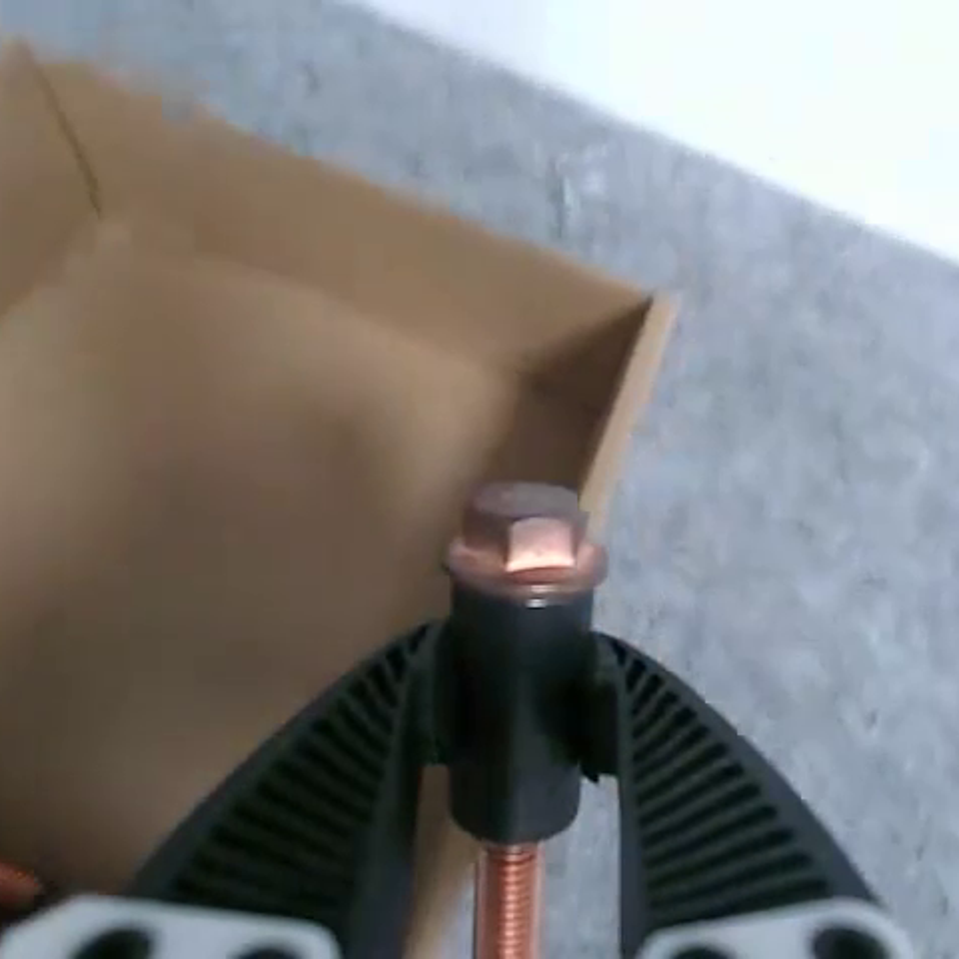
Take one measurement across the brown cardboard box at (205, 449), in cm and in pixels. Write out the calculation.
True span ≈ 14.6 cm
Edge pixels: (37, 867), (319, 166)
Apparent span = √((319 - 37)² + (867 - 166)²) = 756 px
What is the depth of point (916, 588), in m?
0.22
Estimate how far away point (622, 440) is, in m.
0.17
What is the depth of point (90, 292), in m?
0.22
